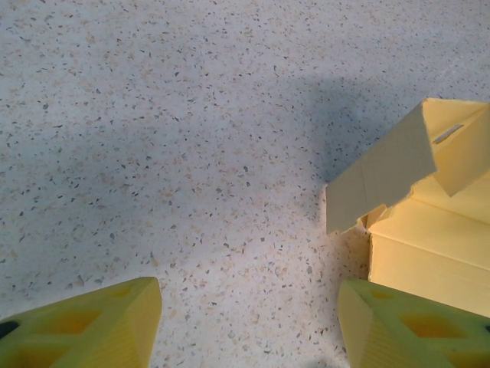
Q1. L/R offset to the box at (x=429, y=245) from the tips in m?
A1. right by 0.145

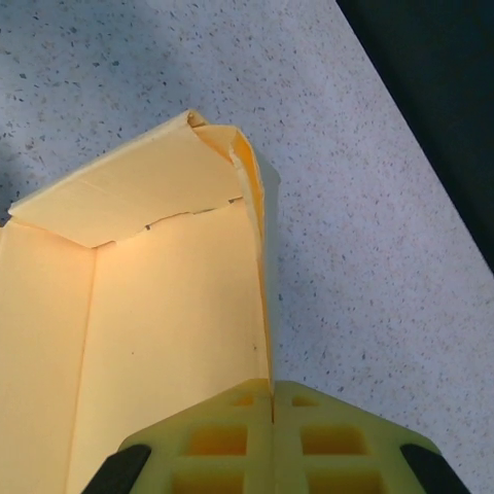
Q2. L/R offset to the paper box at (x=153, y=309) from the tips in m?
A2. left by 0.043

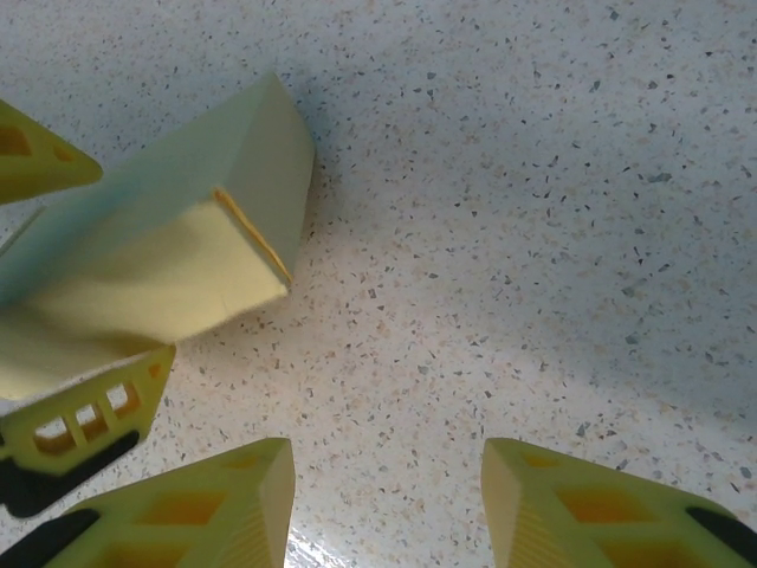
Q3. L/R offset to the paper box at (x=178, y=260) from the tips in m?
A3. left by 0.066

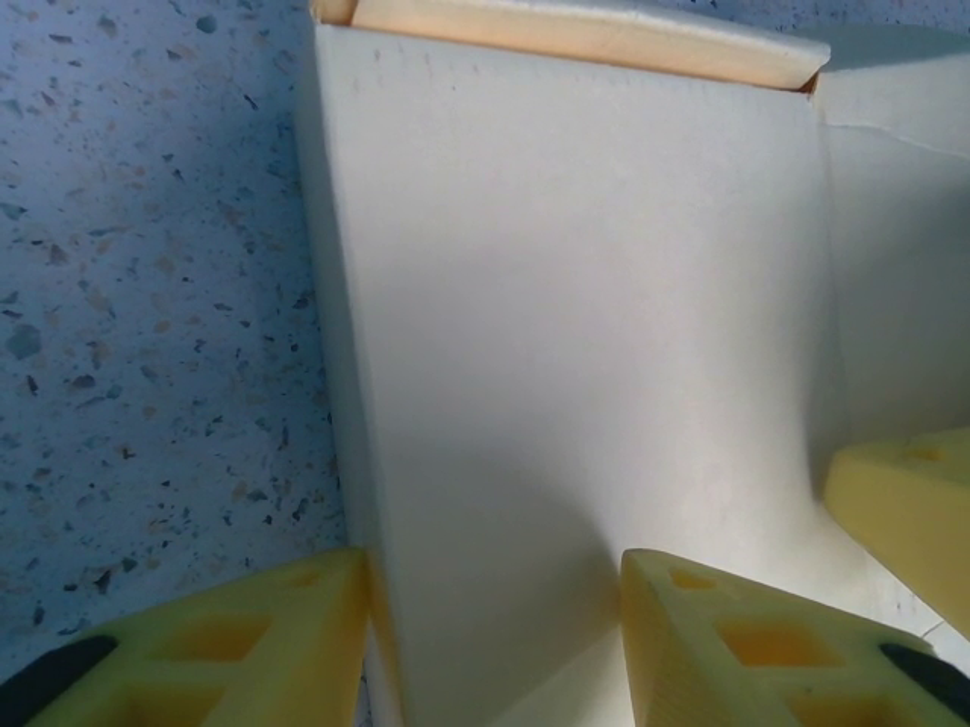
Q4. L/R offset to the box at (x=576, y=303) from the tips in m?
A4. right by 0.013

